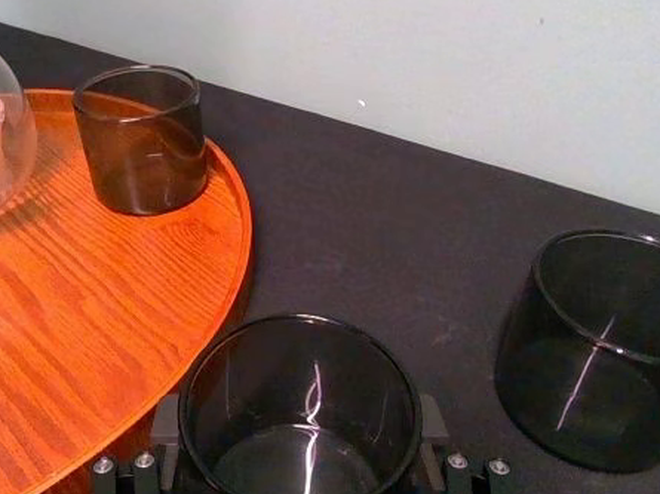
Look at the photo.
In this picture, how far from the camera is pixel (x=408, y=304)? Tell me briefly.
It's roughly 273 mm from the lens.
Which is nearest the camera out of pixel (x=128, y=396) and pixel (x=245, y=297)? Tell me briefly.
Pretty sure it's pixel (x=128, y=396).
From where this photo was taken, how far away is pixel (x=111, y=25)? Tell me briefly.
Approximately 500 mm.
